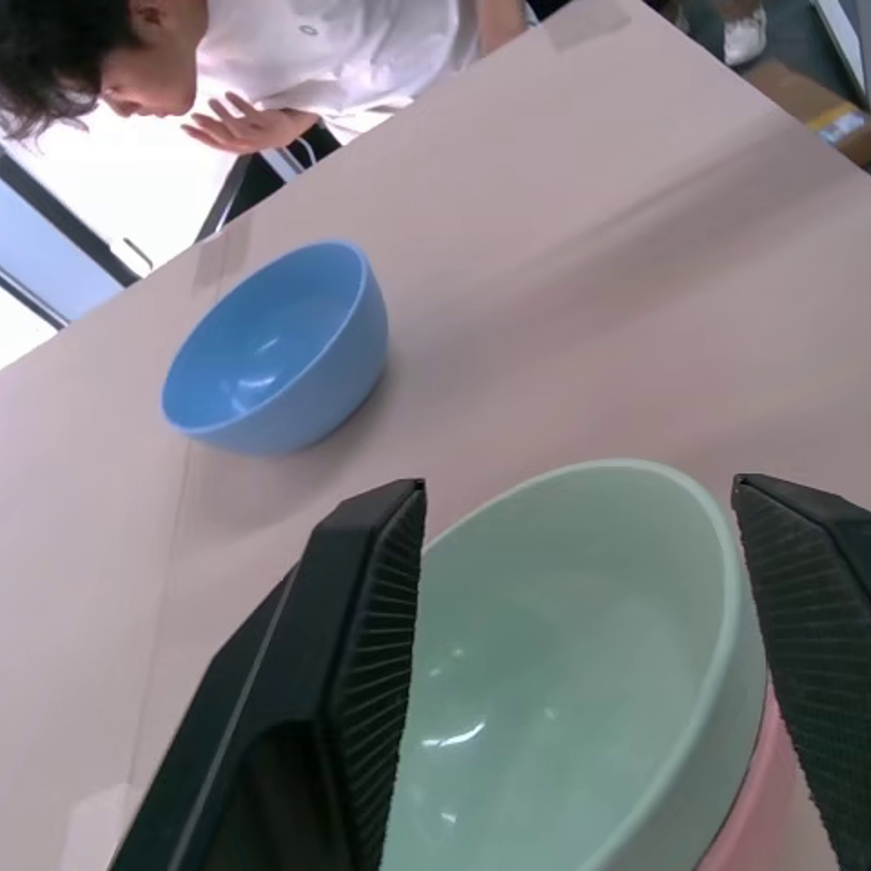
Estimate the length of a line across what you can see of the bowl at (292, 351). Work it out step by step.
Real span ≈ 11.7 cm
Endpoints: (191, 437), (376, 281)
Apparent span = √((376 − 191)² + (437 − 281)²) = 242 px
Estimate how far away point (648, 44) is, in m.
0.487
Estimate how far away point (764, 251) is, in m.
0.314
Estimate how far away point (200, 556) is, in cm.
37.5
